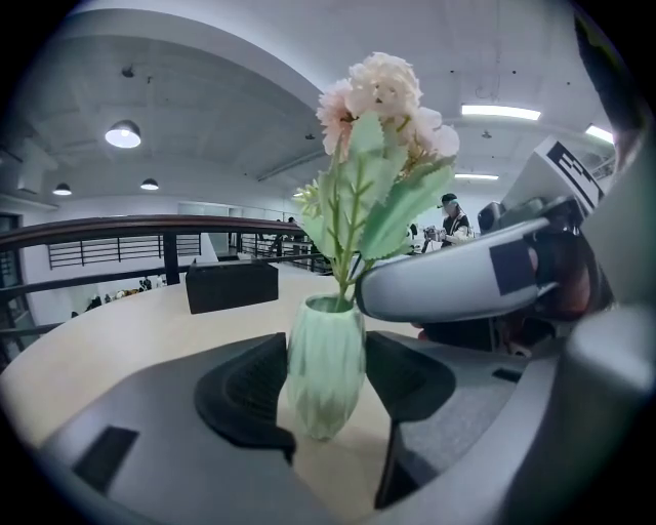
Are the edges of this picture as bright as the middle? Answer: No, the corners fade to black around a rounded, fisheye-style view.
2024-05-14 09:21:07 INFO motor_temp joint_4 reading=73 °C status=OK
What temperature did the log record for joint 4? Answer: The log recorded 73 °C for joint 4.
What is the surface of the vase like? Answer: It has vertical ridges running down its sides.
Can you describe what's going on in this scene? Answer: A gripper's dark jaws sit on either side of a pale green vase holding pink and cream flowers on a light tabletop. Another grey and white device reaches in from the right. Behind them is a large indoor space with dark railings, ceiling lights and a person in the background.
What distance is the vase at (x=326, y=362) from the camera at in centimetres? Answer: 7.1
